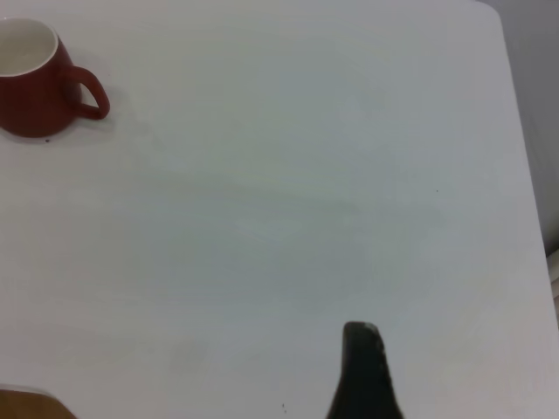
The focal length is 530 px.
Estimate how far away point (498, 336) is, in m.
0.493
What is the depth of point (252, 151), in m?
0.571
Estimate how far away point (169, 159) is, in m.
0.557
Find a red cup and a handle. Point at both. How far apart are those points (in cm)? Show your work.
Red cup: pixel (41, 80), depth: about 48.0 cm
Handle: pixel (79, 74), depth: about 50.2 cm
Difference across the image: about 2.8 cm
Depth difference = 50.2 - 48.0 = 2.2 cm
Total distance = sqrt(difference across the image^2 + depth difference^2) = sqrt(2.8^2 + 2.2^2) = 3.6 cm
